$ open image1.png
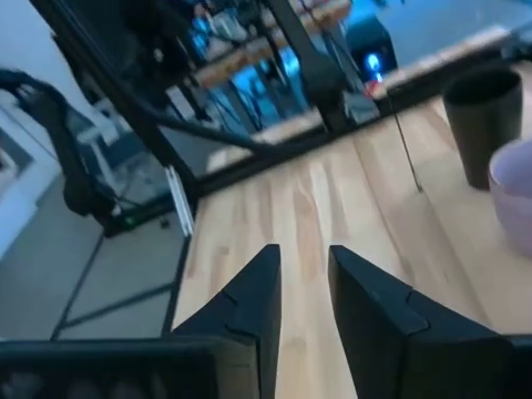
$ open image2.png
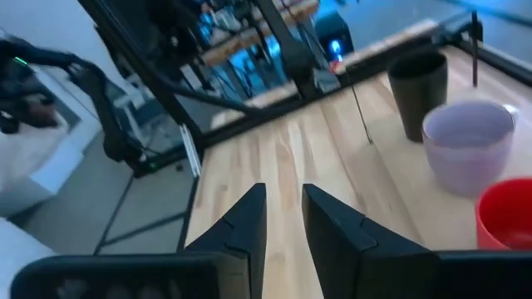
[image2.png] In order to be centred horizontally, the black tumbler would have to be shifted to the left.
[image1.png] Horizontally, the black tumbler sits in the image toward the right.
